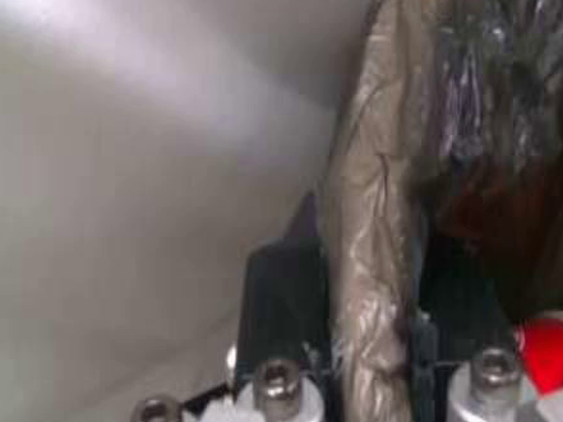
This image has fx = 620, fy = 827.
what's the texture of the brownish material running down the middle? wrinkled and shiny
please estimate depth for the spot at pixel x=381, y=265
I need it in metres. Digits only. 0.108
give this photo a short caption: gripper holding crinkled plastic packaging
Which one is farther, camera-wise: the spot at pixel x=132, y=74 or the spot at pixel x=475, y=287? spot at pixel x=132, y=74
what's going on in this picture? a close-up from a gripper camera shows dark gripper fingers with metal bolts around a shiny, crinkled plastic-looking package, with a plain pale surface to the left and a bit of bright red at the right edge.
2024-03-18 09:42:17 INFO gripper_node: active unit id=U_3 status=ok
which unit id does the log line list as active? U_3
